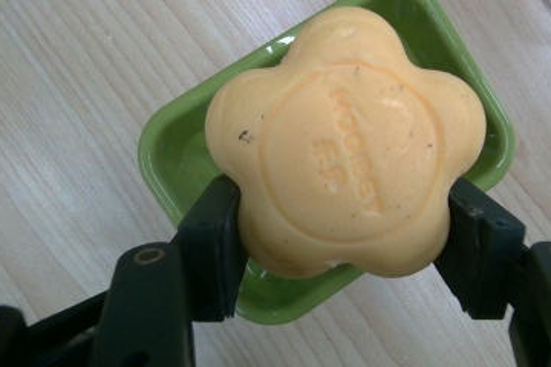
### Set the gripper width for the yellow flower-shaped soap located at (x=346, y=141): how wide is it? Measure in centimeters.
6.1

